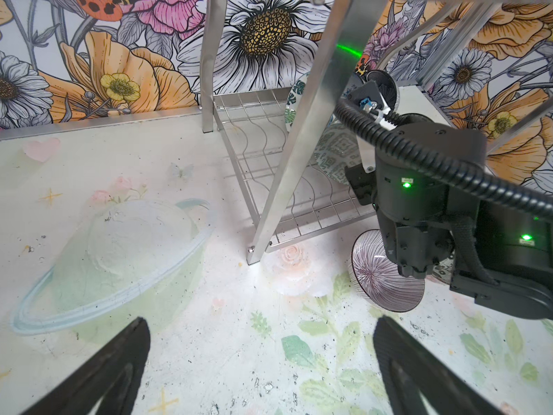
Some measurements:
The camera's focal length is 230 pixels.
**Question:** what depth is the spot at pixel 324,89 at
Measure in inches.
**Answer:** 4.7 in

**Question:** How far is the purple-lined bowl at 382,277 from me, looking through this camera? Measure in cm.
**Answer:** 39.4 cm

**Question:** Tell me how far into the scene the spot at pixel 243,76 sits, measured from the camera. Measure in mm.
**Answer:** 498 mm

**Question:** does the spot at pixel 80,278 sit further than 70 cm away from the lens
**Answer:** no

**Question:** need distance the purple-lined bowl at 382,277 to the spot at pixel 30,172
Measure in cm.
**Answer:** 58.9 cm

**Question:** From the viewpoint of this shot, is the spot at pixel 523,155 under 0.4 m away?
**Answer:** no

